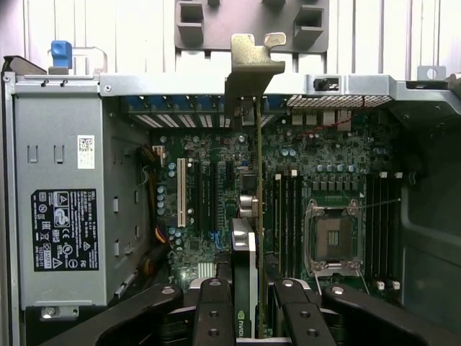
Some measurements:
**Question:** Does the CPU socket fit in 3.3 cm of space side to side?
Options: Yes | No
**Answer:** No

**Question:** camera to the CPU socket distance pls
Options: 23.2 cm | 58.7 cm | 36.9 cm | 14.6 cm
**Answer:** 36.9 cm

